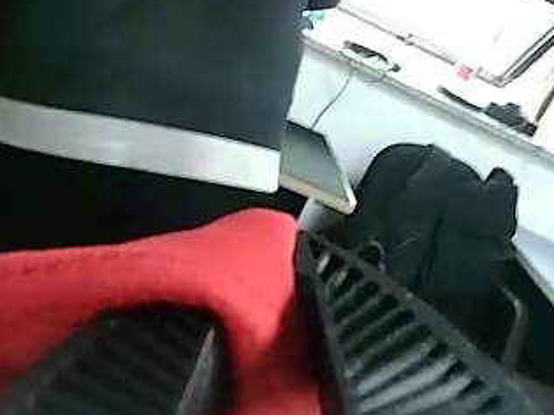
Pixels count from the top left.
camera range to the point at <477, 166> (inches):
86
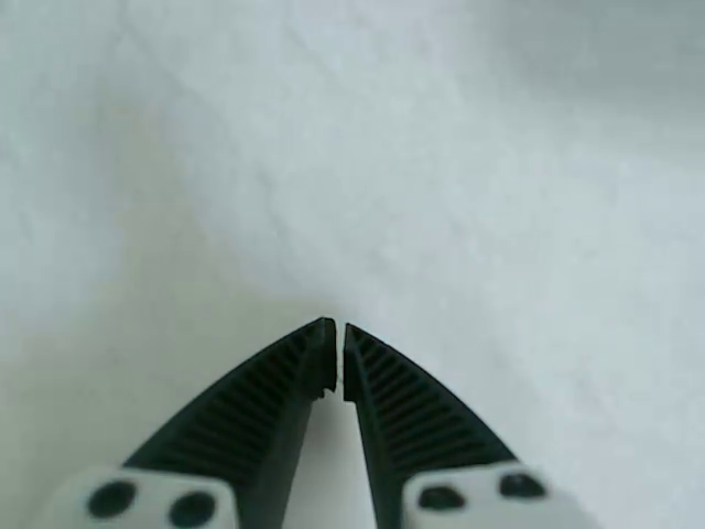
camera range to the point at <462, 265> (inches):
5
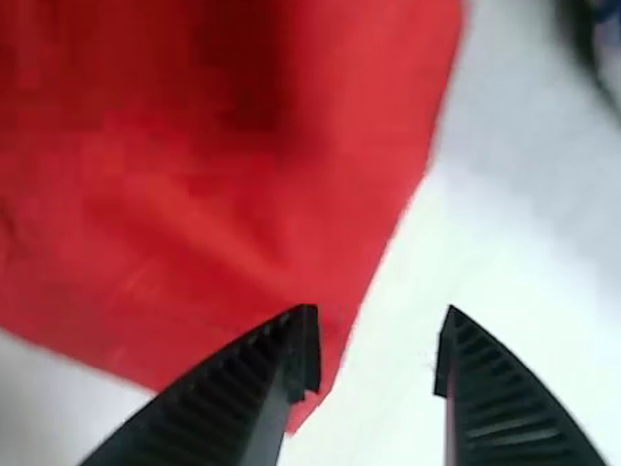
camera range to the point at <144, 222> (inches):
8
